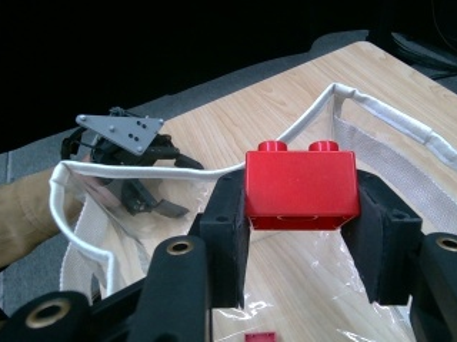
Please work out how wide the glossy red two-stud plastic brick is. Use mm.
The glossy red two-stud plastic brick: about 33 millimetres.
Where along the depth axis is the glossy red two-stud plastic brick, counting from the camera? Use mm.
Depth: 92 millimetres.
